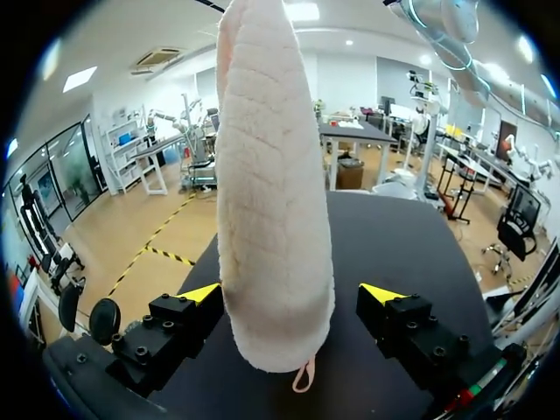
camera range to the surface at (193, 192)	230 centimeters.
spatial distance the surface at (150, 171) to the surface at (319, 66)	465 centimeters.
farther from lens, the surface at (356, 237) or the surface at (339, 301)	The surface at (356, 237).
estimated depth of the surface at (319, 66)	329 centimeters.
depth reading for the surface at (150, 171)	328 centimeters.
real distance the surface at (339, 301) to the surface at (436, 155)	495 centimeters.
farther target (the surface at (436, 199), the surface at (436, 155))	The surface at (436, 155).
